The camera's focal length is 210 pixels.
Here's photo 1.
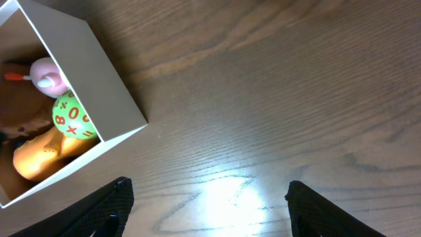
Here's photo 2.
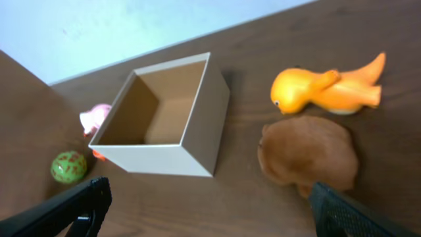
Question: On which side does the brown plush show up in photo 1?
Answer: left

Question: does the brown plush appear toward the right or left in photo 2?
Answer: right

